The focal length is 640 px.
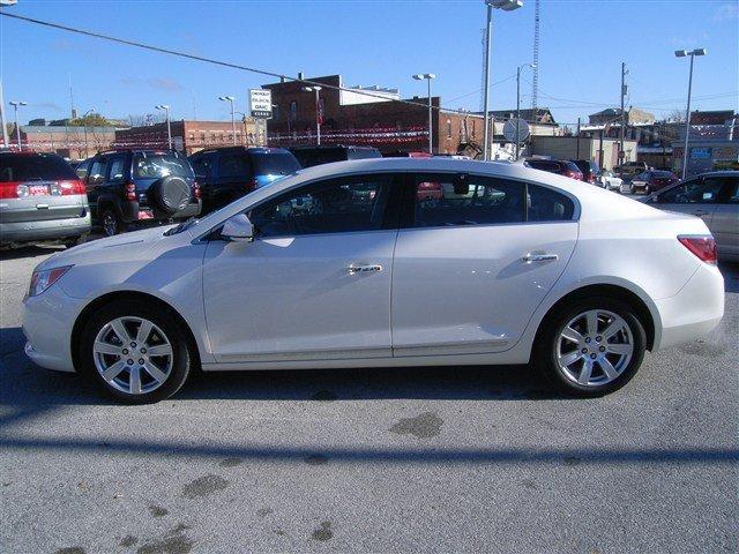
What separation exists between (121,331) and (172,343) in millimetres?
359

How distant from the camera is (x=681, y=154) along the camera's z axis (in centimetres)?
5538

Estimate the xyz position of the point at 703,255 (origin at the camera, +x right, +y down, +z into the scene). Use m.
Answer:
(2.35, -0.15, 4.49)

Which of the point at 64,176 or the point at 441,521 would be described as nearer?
the point at 441,521

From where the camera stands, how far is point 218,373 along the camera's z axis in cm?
501

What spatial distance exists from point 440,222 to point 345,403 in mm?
1397

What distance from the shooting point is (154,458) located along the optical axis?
366 centimetres

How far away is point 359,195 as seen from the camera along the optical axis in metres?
4.38

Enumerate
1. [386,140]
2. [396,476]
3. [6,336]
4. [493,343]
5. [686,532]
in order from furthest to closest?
1. [386,140]
2. [6,336]
3. [493,343]
4. [396,476]
5. [686,532]

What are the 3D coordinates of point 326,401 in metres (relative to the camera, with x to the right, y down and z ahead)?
(-0.30, 0.86, 4.44)

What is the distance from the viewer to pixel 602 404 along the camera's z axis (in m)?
4.33

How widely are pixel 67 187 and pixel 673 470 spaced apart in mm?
10135

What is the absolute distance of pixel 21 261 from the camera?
34.6 feet

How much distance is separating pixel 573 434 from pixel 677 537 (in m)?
1.04

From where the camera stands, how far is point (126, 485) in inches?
133

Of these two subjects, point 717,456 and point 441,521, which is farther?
point 717,456

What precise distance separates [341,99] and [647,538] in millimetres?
55032

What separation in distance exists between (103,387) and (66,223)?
721 cm

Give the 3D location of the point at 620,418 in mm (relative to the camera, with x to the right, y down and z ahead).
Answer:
(1612, 908, 4109)

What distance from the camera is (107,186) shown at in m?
12.5

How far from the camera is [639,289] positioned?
430cm

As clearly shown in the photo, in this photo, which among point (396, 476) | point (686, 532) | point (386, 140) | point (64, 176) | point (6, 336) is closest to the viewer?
point (686, 532)

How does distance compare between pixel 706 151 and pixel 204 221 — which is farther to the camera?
pixel 706 151
